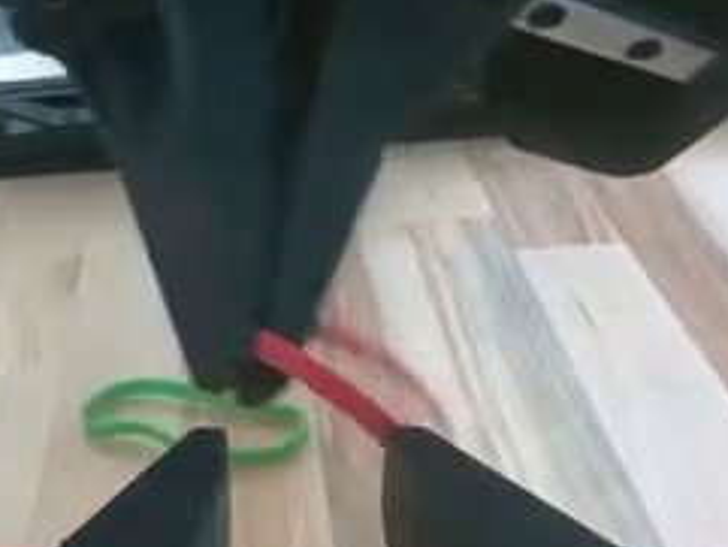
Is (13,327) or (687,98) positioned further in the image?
(13,327)

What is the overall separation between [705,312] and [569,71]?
19.4cm

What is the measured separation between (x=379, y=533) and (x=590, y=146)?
0.129 meters

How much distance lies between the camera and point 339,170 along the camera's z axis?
0.126 m

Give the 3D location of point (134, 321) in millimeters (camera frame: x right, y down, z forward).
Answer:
(-87, 18, 362)

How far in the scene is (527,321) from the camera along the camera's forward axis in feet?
1.191

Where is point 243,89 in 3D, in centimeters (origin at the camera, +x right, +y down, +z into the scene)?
(-1.6, -2.3, 12.3)

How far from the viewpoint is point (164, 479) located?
0.288 ft

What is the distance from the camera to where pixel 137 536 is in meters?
0.075

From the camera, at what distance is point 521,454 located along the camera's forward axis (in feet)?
1.000

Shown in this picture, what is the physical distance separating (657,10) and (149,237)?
0.330 ft

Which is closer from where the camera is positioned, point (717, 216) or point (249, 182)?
point (249, 182)

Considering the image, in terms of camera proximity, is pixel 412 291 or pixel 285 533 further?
pixel 412 291

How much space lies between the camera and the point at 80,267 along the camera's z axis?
0.395 meters

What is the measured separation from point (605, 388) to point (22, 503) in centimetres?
18.8

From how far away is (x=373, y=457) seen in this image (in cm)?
30.2

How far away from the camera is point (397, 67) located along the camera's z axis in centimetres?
13.4
